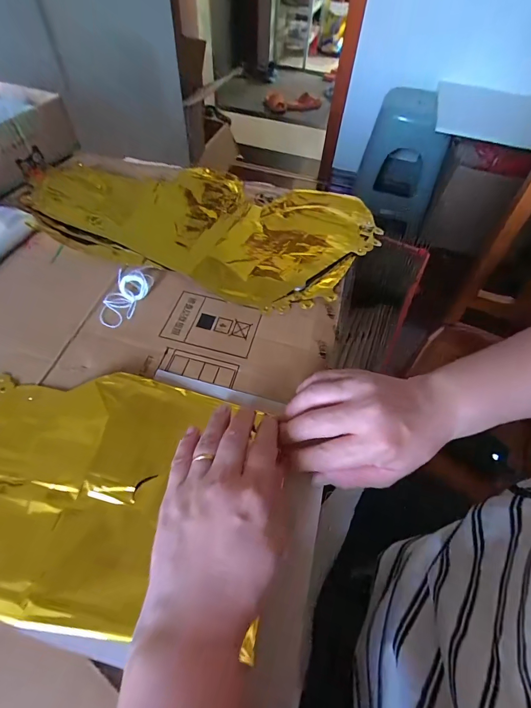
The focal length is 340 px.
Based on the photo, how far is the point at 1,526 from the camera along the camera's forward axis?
226 millimetres

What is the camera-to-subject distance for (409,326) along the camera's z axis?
33.79 inches

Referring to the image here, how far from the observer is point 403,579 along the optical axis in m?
0.330

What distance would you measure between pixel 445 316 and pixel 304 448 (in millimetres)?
726

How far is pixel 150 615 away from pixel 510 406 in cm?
28.7

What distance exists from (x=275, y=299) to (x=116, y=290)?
0.544 ft

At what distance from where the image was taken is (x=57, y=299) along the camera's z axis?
35.5 cm

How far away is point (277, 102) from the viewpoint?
238.4 cm

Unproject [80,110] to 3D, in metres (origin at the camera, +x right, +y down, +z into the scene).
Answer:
(-0.659, -0.865, 1.211)

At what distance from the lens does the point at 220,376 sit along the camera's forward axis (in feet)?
1.027

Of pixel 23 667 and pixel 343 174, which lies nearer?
pixel 23 667

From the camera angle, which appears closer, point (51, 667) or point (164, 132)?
point (51, 667)

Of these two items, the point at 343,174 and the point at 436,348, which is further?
the point at 343,174

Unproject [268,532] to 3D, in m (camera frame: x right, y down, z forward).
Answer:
(0.002, 0.105, 0.201)

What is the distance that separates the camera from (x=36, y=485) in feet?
0.792

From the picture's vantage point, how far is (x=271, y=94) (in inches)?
91.03

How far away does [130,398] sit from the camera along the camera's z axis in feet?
0.928

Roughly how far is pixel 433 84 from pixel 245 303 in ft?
6.079

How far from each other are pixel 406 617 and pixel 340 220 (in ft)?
1.426

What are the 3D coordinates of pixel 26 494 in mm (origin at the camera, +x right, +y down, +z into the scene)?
(-167, 98, 238)

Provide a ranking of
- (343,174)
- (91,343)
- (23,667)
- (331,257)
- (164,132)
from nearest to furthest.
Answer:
(23,667) < (91,343) < (331,257) < (164,132) < (343,174)

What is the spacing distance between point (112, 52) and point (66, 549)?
4.383ft

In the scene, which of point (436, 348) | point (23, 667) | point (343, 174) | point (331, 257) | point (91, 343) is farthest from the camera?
point (343, 174)
